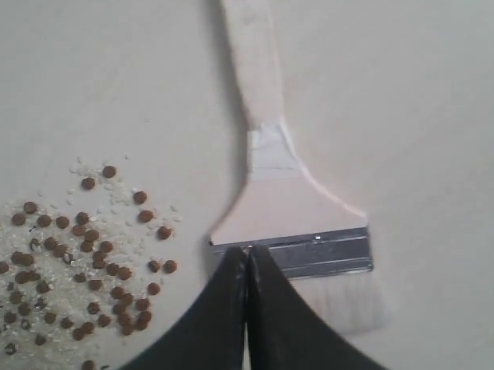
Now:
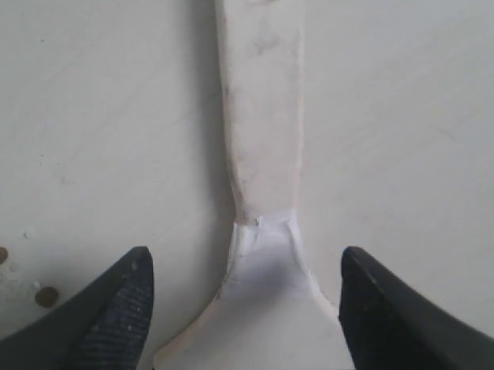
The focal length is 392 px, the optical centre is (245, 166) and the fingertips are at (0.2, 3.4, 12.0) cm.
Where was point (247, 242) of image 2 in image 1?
[255, 141]
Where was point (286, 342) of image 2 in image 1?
[291, 210]
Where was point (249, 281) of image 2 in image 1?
[261, 167]
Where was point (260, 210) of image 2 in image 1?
[261, 119]
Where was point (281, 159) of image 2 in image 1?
[269, 85]
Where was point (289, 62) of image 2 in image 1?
[263, 27]
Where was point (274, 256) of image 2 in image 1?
[274, 148]
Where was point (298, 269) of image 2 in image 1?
[291, 156]
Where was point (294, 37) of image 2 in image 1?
[264, 13]
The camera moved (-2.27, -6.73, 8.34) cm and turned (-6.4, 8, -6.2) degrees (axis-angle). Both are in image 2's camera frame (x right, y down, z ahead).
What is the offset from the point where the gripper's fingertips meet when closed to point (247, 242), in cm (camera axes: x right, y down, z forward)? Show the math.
Match in image 1: (255, 141)
Lens distortion: small
Without the rotation = (255, 141) rotated by (6.4, -8, 6.2) degrees = (205, 95)
Shift in y = 95 − 242 = -147 px
Pixels from centre = 95 − 166 = -71 px
Depth = (focal length × move down − pixels from centre × move ahead) / shift = (392 × (-6.73) − (-71) × 8.34) / (-147) = (-2638.16 − (-592.14)) / (-147) = -2046.02 / (-147) = 13.9 cm
Right of the camera = (x − centre x) × depth / focal length = (247 − 245) × 13.9 / 392 = 0.1 cm
Down from the camera = (y − centre y) × depth / focal length = (242 − 166) × 13.9 / 392 = 2.7 cm
Offset = (right, down, depth) − fingertips = (0.1, 2.7, 13.9) − (0.2, 3.4, 12.0) = (-0.1, -0.7, 1.9) cm
Would the fingertips close on that exact spot? no
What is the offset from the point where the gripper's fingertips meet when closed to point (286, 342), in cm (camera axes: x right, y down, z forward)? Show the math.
Match in image 1: (291, 210)
Lens distortion: small
Without the rotation = (291, 210) rotated by (6.4, -8, 6.2) degrees = (233, 168)
Shift in y = 168 − 342 = -174 px
Pixels from centre = 168 − 166 = 2 px
Depth = (focal length × move down − pixels from centre × move ahead) / shift = (392 × (-6.73) − 2 × 8.34) / (-174) = (-2638.16 − 16.68) / (-174) = -2654.84 / (-174) = 15.3 cm
Right of the camera = (x − centre x) × depth / focal length = (286 − 245) × 15.3 / 392 = 1.6 cm
Down from the camera = (y − centre y) × depth / focal length = (342 − 166) × 15.3 / 392 = 6.9 cm
Offset = (right, down, depth) − fingertips = (1.6, 6.9, 15.3) − (0.2, 3.4, 12.0) = (1.4, 3.5, 3.3) cm
Would the fingertips close on that exact spot? no
